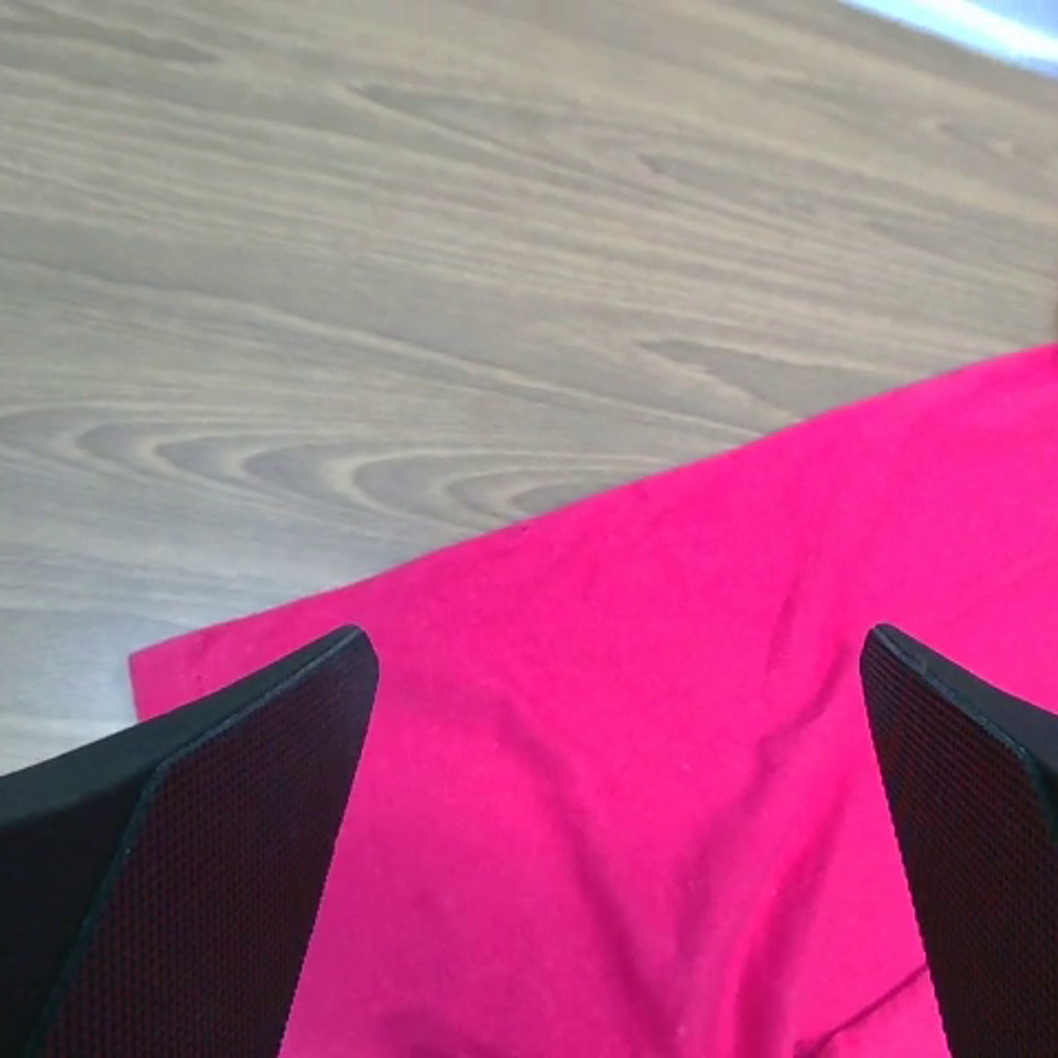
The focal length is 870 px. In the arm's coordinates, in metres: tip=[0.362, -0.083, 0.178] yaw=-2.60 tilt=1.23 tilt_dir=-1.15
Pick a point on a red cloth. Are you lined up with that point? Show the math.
Red cloth: pixel (616, 843)
Where the gripper would land if it went straight down: (486, 743)
Error right in the picture ≈ 0.046 m
Error up in the picture ≈ -0.032 m
Picture right, in the arm's axes = (cos(yaw), sin(yaw)) = (cos(-2.60), sin(-2.60)) = (-0.857, -0.516)
Picture up, in the arm's axes = (-sin(yaw), cos(yaw)) = (0.516, -0.857)
Move = error right * picture right + error up * picture up = 0.046 * (-0.857, -0.516) + (-0.032) * (0.516, -0.857) = (-0.056, 0.004) m
Target = tip + move = (0.362, -0.083) + (-0.056, 0.004) = (0.306, -0.079) m
Length of the move = sqrt((-0.056)^2 + 0.004^2) = 0.056 m
Lined up (within 0.02 m)? 0.056 >= 0.02, so no
